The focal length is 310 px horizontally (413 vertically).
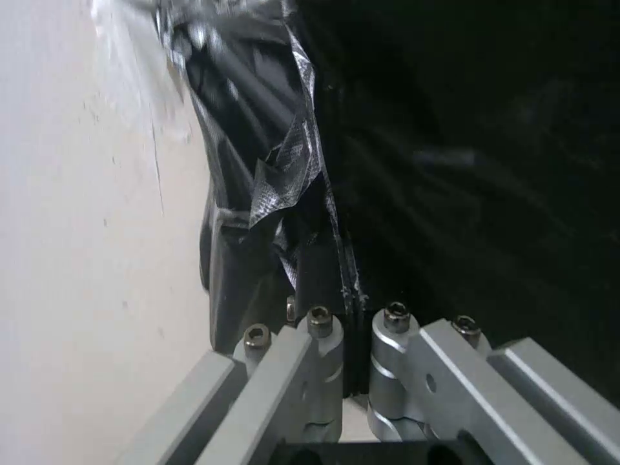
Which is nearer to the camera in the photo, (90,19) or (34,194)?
(90,19)

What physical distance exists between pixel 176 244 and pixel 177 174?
52mm

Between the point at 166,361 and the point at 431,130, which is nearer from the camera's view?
the point at 431,130

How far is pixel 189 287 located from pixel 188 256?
2.8 centimetres

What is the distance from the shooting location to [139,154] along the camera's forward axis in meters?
0.234

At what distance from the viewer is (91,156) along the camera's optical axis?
9.67 inches

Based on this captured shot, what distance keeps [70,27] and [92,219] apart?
12.1 cm

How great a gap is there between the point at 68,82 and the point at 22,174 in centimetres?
9.8

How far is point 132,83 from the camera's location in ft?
0.698

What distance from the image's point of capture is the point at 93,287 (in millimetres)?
311

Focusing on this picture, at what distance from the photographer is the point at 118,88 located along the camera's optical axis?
217 millimetres

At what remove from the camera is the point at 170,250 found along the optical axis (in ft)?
0.876

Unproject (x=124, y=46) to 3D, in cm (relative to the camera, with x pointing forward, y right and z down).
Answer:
(20.4, -12.3, -9.2)

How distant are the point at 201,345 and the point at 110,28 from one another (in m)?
0.215

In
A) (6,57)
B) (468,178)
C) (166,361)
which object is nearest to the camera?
(468,178)

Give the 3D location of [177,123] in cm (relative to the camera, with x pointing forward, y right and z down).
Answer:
(21.6, -9.4, -5.6)

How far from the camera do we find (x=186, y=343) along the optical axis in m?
0.312

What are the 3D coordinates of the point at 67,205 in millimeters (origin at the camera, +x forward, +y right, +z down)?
(273, -217, -17)

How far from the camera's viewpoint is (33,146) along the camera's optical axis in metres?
0.253

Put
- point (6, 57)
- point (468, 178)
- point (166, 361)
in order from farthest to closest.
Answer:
point (166, 361) > point (6, 57) > point (468, 178)

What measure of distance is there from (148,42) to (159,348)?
228 mm

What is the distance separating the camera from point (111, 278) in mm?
299

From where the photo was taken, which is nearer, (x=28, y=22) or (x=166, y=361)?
(x=28, y=22)
